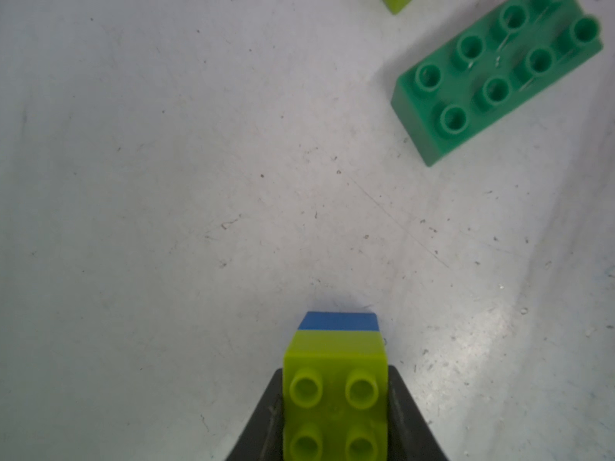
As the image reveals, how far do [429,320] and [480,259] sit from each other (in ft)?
0.097

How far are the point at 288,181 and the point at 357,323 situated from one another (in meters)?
0.056

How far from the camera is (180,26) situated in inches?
4.19

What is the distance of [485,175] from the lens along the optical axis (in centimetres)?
9.1

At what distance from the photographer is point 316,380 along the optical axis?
0.069 m

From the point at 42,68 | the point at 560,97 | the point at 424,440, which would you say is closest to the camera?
the point at 424,440

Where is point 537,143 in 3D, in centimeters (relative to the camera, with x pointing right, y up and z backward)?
(8.5, 3.0, -8.8)

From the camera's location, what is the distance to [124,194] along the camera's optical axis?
0.114 m

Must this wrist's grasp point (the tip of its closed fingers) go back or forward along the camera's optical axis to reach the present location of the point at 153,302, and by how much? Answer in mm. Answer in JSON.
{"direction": "forward", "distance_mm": 20}

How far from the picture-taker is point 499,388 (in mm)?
94

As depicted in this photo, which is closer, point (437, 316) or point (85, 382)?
point (437, 316)

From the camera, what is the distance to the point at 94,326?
11.9 cm

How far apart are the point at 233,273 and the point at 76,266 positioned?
6.7 centimetres

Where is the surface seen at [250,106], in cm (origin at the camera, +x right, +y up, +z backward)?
(-2.2, 4.5, -10.4)

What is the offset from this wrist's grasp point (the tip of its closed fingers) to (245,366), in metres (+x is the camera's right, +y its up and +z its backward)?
(-0.035, -0.002, -0.016)

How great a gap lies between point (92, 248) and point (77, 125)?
0.154ft

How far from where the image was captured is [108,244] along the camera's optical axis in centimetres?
11.6

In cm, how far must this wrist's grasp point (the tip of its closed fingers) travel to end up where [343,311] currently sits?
2.2

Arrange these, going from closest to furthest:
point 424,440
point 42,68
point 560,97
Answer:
point 424,440 < point 560,97 < point 42,68

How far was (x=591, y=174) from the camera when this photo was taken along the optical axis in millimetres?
85

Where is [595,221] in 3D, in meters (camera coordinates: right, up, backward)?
(0.108, 0.003, -0.086)

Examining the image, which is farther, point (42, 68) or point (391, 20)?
point (42, 68)

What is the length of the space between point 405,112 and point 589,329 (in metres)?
0.104

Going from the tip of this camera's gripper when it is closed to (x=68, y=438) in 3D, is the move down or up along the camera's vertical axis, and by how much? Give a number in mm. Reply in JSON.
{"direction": "down", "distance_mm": 34}

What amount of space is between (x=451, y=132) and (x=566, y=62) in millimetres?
42

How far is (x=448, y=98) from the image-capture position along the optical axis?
80mm

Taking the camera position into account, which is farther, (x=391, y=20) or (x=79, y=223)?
(x=79, y=223)
